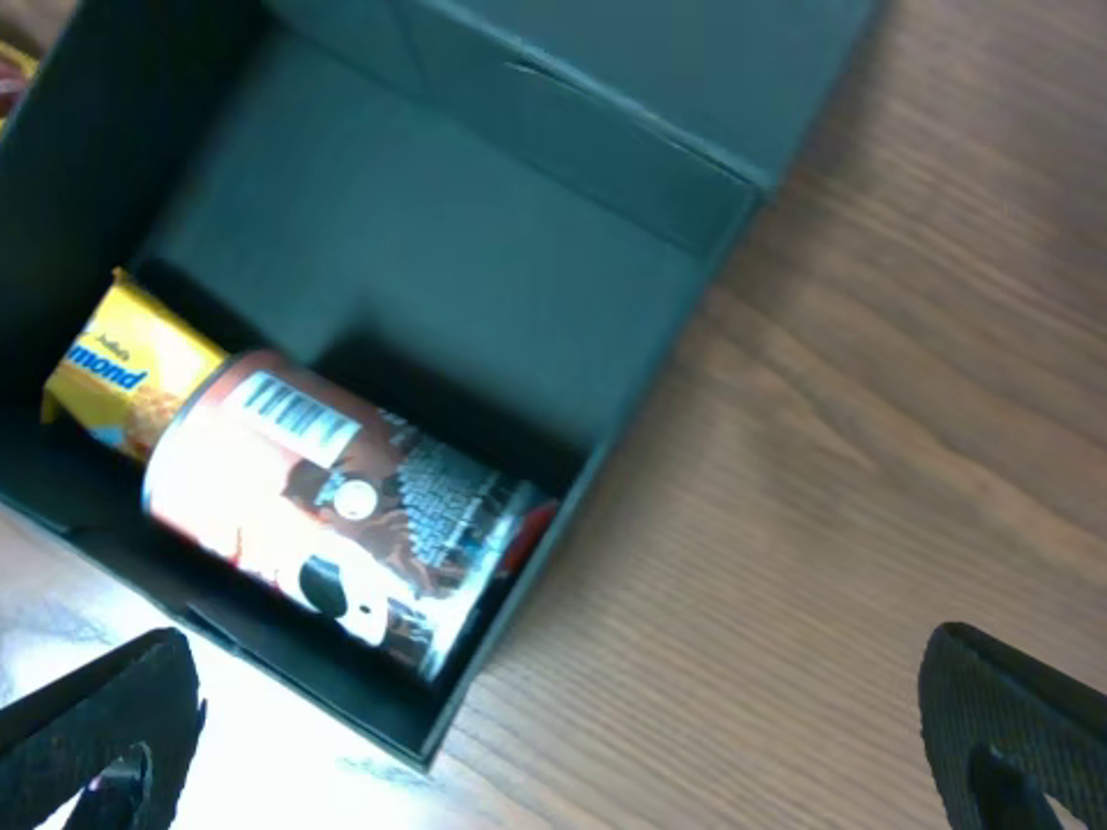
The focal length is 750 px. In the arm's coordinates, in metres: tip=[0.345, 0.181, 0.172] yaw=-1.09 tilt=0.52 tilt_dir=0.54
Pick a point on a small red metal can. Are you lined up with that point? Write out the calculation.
Small red metal can: at (303, 483)
Where the gripper would land: (567, 552)
Error right in the picture ≈ -0.074 m
Error up in the picture ≈ 0.025 m
Picture right, in the arm's axes = (cos(yaw), sin(yaw)) = (cos(-1.09), sin(-1.09)) = (0.462, -0.887)
Picture up, in the arm's axes = (-sin(yaw), cos(yaw)) = (0.887, 0.462)
Move = error right · picture right + error up · picture up = -0.074 · (0.462, -0.887) + 0.025 · (0.887, 0.462) = (-0.012, 0.077) m
Goal = tip + move = (0.345, 0.181) + (-0.012, 0.077) = (0.333, 0.258) m
Distance to move = √((-0.012)² + 0.077²) = 0.078 m
Lined up (within 0.02 m)? 0.078 ≥ 0.02, so no
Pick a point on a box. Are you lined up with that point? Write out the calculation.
Box: at (430, 192)
Where the gripper would land: (567, 552)
Error right in the picture ≈ -0.053 m
Error up in the picture ≈ 0.135 m
Picture right, in the arm's axes = (cos(yaw), sin(yaw)) = (cos(-1.09), sin(-1.09)) = (0.462, -0.887)
Picture up, in the arm's axes = (-sin(yaw), cos(yaw)) = (0.887, 0.462)
Move = error right · picture right + error up · picture up = -0.053 · (0.462, -0.887) + 0.135 · (0.887, 0.462) = (0.095, 0.109) m
Goal = tip + move = (0.345, 0.181) + (0.095, 0.109) = (0.440, 0.290) m
Distance to move = √(0.095² + 0.109²) = 0.145 m
Lined up (within 0.02 m)? 0.145 ≥ 0.02, so no
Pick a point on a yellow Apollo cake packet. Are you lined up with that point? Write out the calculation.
Yellow Apollo cake packet: at (137, 365)
Where the gripper would land: (567, 552)
Error right in the picture ≈ -0.147 m
Error up in the picture ≈ 0.064 m
Picture right, in the arm's axes = (cos(yaw), sin(yaw)) = (cos(-1.09), sin(-1.09)) = (0.462, -0.887)
Picture up, in the arm's axes = (-sin(yaw), cos(yaw)) = (0.887, 0.462)
Move = error right · picture right + error up · picture up = -0.147 · (0.462, -0.887) + 0.064 · (0.887, 0.462) = (-0.011, 0.160) m
Goal = tip + move = (0.345, 0.181) + (-0.011, 0.160) = (0.334, 0.341) m
Distance to move = √((-0.011)² + 0.160²) = 0.160 m
Lined up (within 0.02 m)? 0.160 ≥ 0.02, so no
